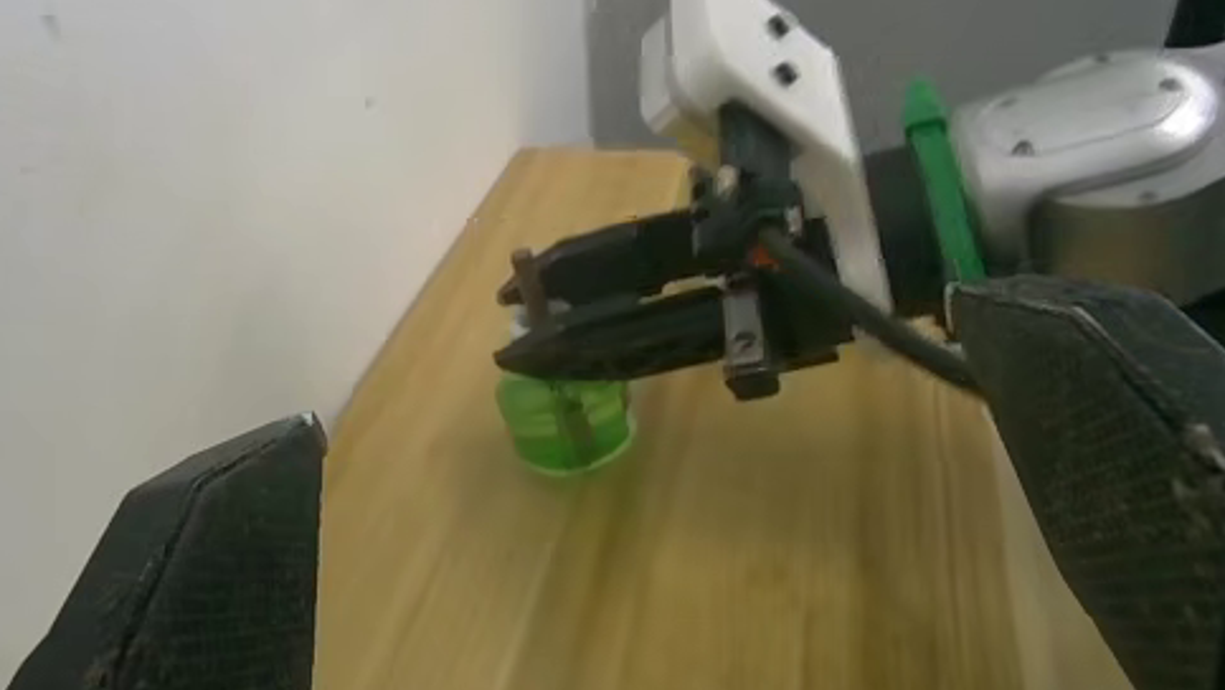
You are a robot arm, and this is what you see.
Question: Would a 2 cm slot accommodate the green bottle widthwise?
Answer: nope

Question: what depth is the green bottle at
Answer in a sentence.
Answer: The camera is 32.4 cm from the green bottle.

